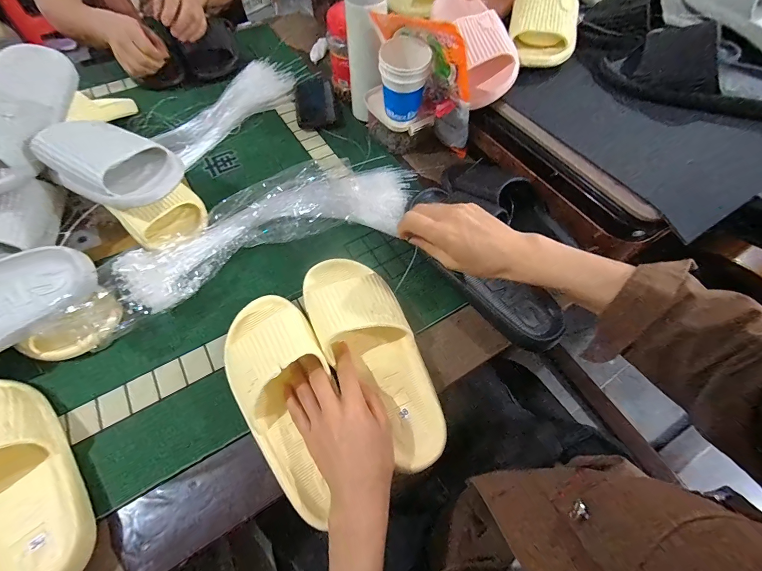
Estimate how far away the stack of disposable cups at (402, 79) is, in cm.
49.8
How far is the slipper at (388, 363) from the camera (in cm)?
38.0
